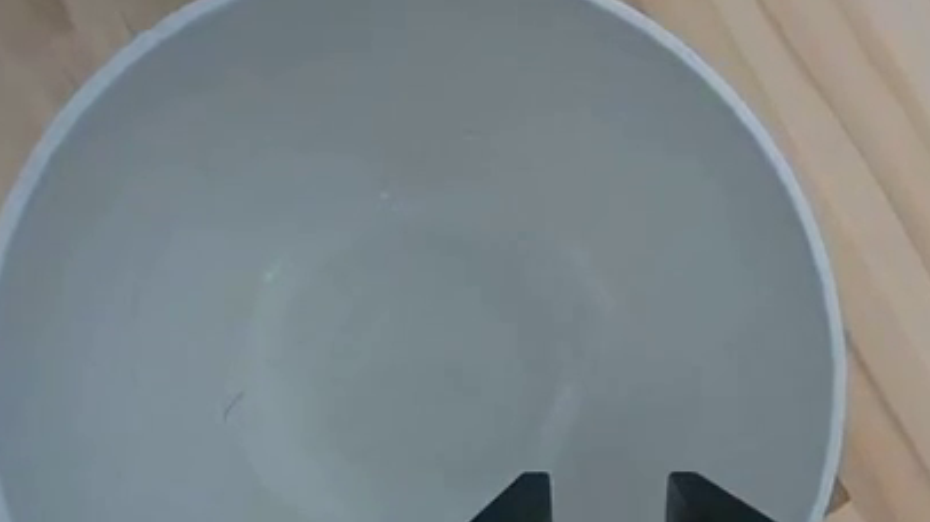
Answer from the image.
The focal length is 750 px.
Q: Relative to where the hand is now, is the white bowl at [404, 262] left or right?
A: left
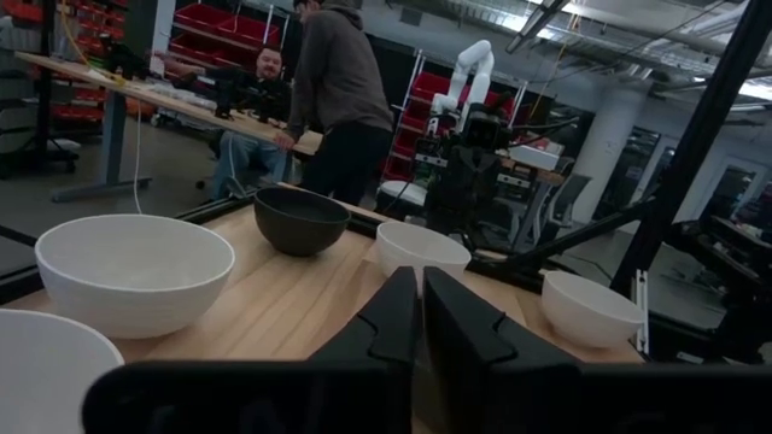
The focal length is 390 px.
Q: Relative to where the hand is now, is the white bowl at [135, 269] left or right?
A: left
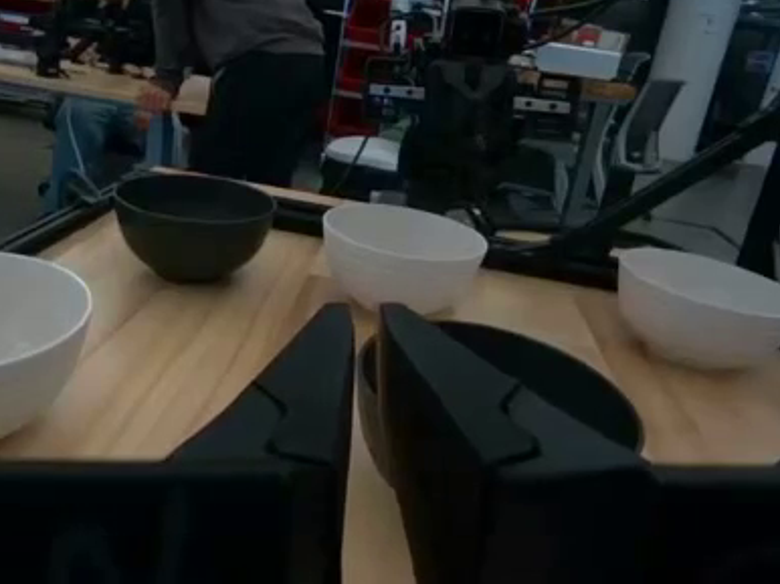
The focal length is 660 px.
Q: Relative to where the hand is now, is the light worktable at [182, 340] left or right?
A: left
